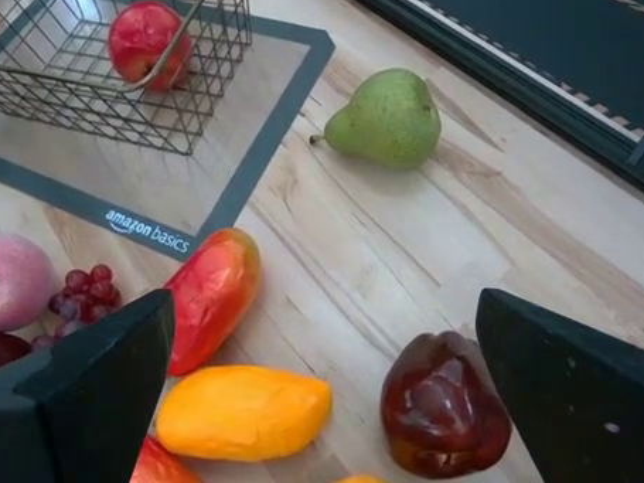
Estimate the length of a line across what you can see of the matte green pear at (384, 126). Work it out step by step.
Real size: about 7.8 cm
Edges: (351, 96), (424, 162)
Size in pixels = sqrt((424 - 351)^2 + (162 - 96)^2) = 98 px
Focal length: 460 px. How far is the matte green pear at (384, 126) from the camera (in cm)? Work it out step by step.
Distance from the camera = focal length * real size / size in pixels = 460 * 7.8 / 98 = 36.6 cm
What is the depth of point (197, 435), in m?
0.29
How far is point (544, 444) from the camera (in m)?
0.08
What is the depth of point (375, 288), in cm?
36.1
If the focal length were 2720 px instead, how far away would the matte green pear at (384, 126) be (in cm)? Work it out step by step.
Distance from the camera = focal length * real size / size in pixels = 2720 * 7.8 / 98 = 216.5 cm
